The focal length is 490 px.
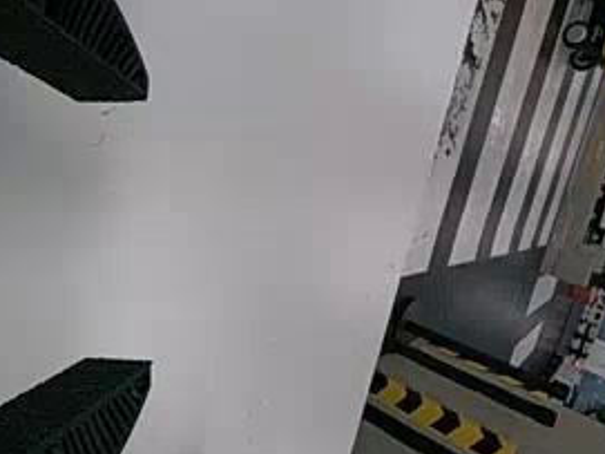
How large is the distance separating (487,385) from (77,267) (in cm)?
212.9

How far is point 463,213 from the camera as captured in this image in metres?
2.970

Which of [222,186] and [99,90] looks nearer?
[99,90]

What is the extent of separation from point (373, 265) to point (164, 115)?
0.298 meters

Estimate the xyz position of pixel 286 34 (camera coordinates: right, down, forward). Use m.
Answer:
(-0.009, -0.120, 0.304)

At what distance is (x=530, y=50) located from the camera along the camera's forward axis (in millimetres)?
3052

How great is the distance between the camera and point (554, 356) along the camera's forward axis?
11.128m

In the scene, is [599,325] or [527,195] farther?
[599,325]

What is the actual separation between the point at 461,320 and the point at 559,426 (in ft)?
4.699

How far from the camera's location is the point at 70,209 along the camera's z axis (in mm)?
229

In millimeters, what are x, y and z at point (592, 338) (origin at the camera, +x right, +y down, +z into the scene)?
(7309, 2816, 11747)

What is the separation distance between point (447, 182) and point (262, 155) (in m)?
2.446

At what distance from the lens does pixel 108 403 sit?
0.151m

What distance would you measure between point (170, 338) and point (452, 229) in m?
2.788

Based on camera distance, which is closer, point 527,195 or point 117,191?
point 117,191

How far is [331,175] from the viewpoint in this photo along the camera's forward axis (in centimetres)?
38.9

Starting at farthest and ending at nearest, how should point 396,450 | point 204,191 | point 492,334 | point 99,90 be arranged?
point 492,334, point 396,450, point 204,191, point 99,90

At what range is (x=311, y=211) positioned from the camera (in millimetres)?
381

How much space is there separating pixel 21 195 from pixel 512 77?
3199mm

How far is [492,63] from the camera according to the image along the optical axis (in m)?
2.598

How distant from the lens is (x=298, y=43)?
1.028ft

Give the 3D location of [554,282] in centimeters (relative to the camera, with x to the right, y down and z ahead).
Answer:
(396.0, 87.7, 737.3)

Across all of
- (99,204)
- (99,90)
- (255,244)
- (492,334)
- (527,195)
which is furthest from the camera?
(492,334)
